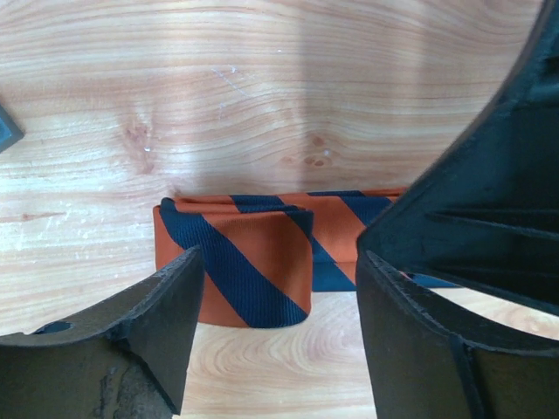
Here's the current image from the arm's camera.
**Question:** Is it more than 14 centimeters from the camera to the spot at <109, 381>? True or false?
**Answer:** false

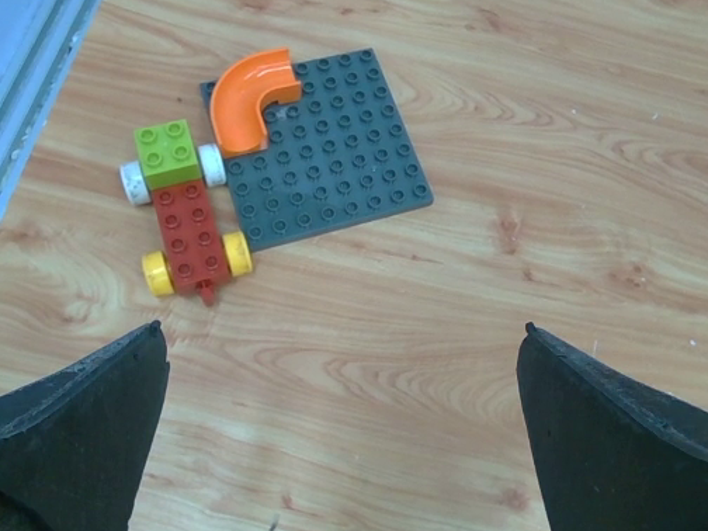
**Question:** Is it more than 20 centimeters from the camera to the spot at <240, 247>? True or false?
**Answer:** true

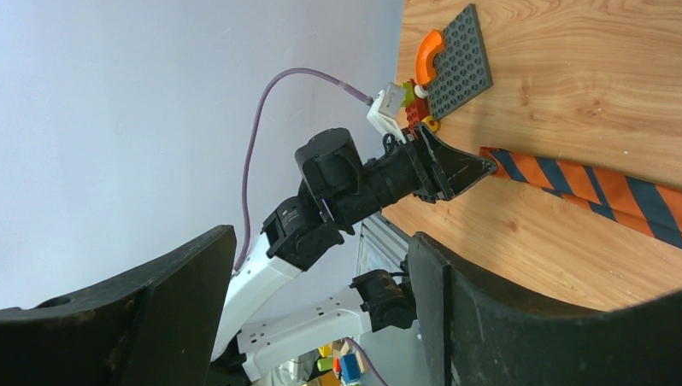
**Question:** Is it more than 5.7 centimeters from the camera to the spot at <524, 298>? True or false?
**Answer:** true

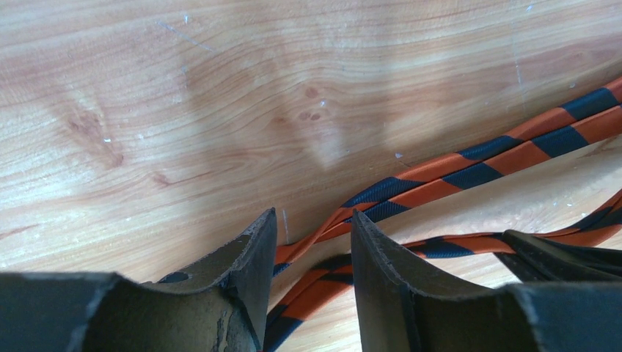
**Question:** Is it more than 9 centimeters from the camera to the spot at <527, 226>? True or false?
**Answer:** true

